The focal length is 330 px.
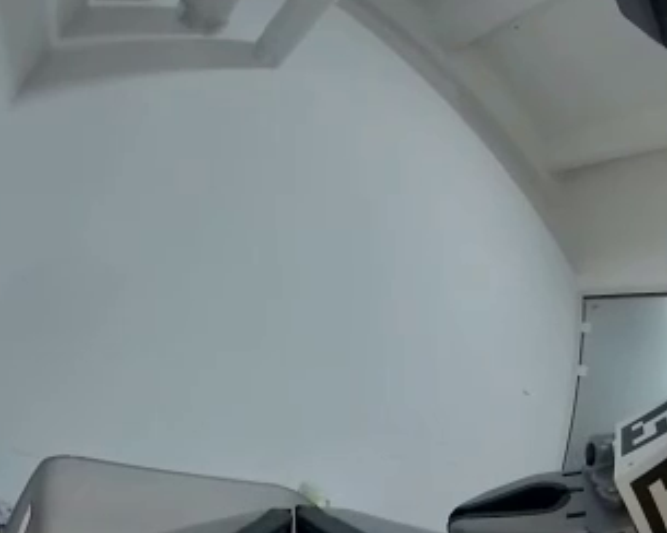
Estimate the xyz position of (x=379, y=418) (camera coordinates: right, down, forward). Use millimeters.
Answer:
(150, 455, 934)

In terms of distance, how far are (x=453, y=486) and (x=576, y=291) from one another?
2.10 m

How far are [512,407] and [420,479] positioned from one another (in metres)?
0.77

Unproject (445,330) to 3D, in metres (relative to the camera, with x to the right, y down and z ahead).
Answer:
(0.416, 0.227, 1.194)

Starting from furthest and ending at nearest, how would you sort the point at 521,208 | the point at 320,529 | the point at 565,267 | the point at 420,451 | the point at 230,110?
1. the point at 565,267
2. the point at 521,208
3. the point at 420,451
4. the point at 230,110
5. the point at 320,529

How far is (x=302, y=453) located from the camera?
754mm

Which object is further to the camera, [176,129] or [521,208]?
[521,208]

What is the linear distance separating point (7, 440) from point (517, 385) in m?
1.98

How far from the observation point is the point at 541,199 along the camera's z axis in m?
2.22

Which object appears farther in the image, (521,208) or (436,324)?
(521,208)

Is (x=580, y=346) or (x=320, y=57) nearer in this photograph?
(x=320, y=57)

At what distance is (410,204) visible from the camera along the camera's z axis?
1.18 metres

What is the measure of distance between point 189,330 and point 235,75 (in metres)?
0.69

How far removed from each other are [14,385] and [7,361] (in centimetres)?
4.8

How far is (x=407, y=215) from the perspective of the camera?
3.794 feet

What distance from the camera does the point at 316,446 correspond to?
0.78m

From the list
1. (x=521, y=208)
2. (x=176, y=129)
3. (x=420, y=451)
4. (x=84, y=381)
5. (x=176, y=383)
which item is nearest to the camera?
(x=84, y=381)

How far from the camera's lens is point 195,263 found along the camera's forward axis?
685 millimetres

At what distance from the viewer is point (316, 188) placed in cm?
92.8

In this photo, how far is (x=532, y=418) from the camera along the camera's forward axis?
167.1 cm

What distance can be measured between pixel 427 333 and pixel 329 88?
2.849 ft

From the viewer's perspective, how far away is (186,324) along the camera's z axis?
647mm

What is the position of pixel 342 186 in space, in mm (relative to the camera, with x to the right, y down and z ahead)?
(28, -236, 990)
